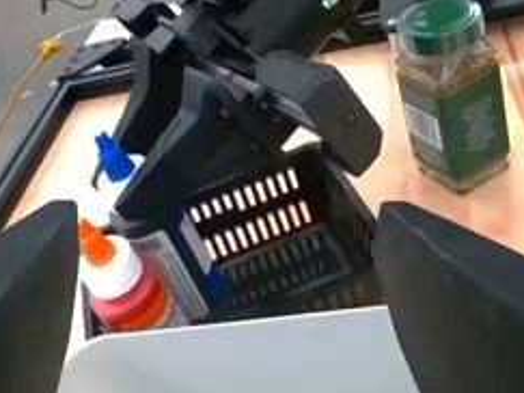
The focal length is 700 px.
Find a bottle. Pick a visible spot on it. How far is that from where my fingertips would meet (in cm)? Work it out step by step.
Where the fingertips would meet: at (234, 238), depth ≈ 11.0 cm
Bottle: at (128, 294), depth ≈ 32.7 cm
Ahead = object depth − fingertip depth = 32.7 − 11.0 = 21.7 cm
Right of the fingertips ≈ -2.9 cm
Down from the fingertips ≈ 6.4 cm
Distance = √(ahead² + right² + down²) = √(21.7² + (-2.9)² + 6.4²) = 22.8 cm
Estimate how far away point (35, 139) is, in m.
0.621
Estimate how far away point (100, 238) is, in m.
0.328
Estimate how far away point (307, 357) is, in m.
0.283
